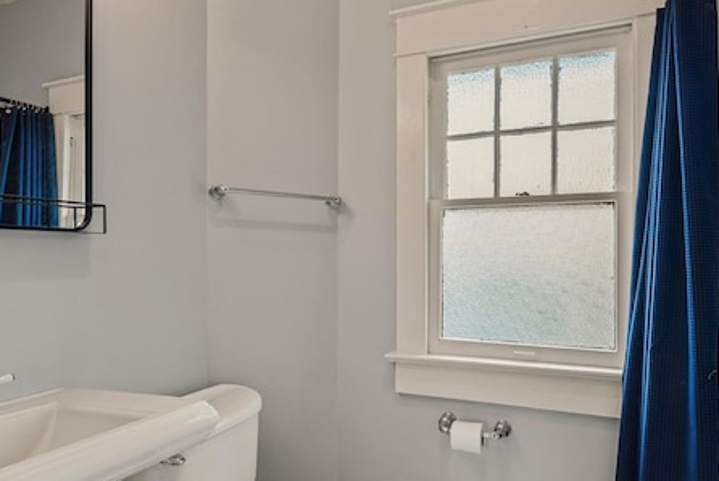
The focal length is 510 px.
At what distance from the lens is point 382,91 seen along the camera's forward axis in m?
1.91

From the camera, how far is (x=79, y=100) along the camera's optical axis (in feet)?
4.69

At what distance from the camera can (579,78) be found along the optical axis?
165 centimetres

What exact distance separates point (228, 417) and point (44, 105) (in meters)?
0.95

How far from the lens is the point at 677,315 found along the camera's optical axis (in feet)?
4.27

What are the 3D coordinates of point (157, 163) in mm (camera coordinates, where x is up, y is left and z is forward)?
(243, 641, 1683)

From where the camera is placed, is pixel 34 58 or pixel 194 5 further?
pixel 194 5

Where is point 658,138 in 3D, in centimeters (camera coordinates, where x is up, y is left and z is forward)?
(28, -82, 137)

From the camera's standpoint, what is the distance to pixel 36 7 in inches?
53.3

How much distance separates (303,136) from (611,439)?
1.47m

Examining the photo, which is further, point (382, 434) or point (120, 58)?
point (382, 434)

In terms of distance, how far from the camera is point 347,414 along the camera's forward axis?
1.97 meters

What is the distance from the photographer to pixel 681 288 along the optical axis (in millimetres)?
1307

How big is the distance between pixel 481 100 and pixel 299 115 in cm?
67

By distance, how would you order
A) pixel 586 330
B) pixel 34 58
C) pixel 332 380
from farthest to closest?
pixel 332 380 → pixel 586 330 → pixel 34 58

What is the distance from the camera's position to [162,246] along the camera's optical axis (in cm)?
170

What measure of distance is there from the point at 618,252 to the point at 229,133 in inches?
54.4

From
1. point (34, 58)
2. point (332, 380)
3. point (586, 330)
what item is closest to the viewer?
point (34, 58)

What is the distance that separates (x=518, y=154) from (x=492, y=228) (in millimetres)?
268

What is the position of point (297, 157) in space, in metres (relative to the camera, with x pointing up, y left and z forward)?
(0.31, 0.23, 1.94)

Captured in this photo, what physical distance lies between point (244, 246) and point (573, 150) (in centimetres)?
119

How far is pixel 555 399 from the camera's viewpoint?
1594mm

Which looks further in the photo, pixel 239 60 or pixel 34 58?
pixel 239 60
